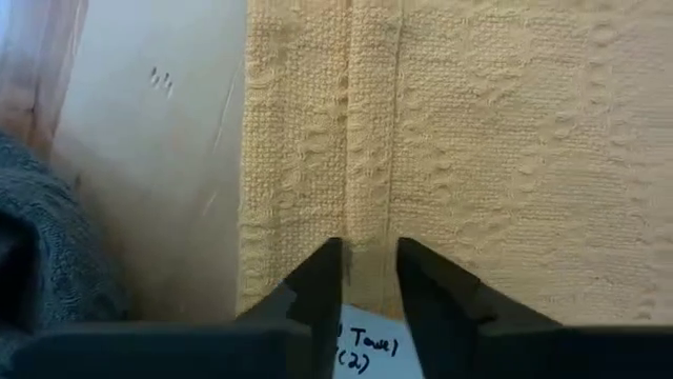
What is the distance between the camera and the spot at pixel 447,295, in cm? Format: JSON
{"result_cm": 6.9}

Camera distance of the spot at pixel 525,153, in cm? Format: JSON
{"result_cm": 10.6}

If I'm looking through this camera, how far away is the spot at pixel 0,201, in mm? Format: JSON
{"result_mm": 79}

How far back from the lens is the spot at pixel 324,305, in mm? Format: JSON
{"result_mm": 66}

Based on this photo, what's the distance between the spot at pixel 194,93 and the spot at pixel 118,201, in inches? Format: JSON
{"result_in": 1.7}

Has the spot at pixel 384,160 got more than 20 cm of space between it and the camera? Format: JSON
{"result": false}

